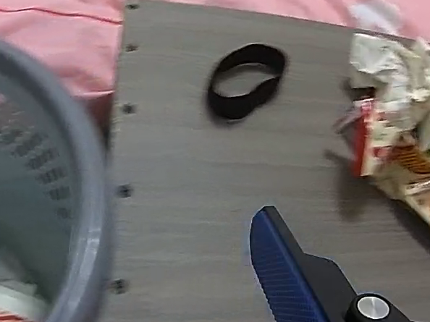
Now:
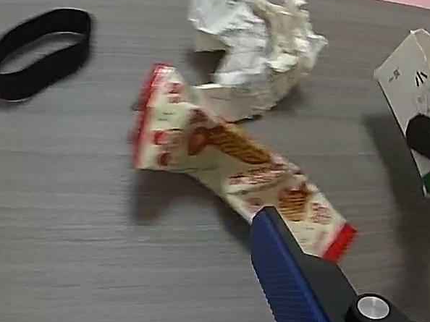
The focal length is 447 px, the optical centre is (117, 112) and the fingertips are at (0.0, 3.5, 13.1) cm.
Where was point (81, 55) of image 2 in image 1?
[274, 84]
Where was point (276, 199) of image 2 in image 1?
out of view
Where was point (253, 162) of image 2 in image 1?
[421, 172]
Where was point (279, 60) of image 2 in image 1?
[417, 93]
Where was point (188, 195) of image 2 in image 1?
[372, 198]
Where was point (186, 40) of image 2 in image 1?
[342, 77]
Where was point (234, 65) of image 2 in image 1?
[392, 96]
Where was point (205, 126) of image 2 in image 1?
[400, 145]
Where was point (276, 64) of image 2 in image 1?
[416, 95]
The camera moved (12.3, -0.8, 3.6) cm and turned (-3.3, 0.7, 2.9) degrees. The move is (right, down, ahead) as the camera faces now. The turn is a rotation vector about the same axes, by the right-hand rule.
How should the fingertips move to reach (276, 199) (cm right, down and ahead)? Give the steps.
Match in image 1: out of view, so can't triangulate
Depth by eye ≈ 19.5 cm
Right of the camera ≈ 7.3 cm
Down from the camera ≈ 4.0 cm
From the fingertips = (right, down, depth) - fingertips = (7.3, 4.0, 19.5) - (0.0, 3.5, 13.1) = (7.3, 0.5, 6.4) cm
Would closing now pinch that exact spot? no
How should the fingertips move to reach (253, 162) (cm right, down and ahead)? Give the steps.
Match in image 1: (421, 172)
Lens distortion: too large to triangulate
Depth by eye ≈ 19.3 cm
Right of the camera ≈ 6.1 cm
Down from the camera ≈ 2.2 cm
From the fingertips = (right, down, depth) - fingertips = (6.1, 2.2, 19.3) - (0.0, 3.5, 13.1) = (6.1, -1.3, 6.2) cm
Would closing now pinch that exact spot? no
